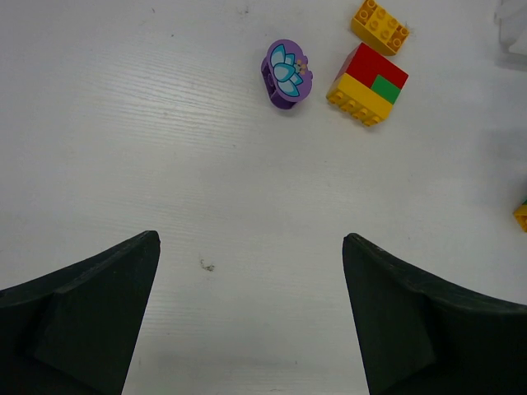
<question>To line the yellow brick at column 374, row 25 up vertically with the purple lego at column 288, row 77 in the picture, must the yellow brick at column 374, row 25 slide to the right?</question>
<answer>no</answer>
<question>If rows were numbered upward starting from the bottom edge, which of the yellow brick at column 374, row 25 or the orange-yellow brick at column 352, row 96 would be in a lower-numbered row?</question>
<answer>the orange-yellow brick</answer>
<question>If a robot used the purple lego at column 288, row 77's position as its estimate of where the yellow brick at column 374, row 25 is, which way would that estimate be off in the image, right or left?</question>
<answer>left</answer>
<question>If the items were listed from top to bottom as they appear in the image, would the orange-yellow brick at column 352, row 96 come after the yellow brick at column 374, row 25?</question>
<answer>yes</answer>
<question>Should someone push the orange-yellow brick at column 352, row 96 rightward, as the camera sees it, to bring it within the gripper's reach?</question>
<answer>no</answer>
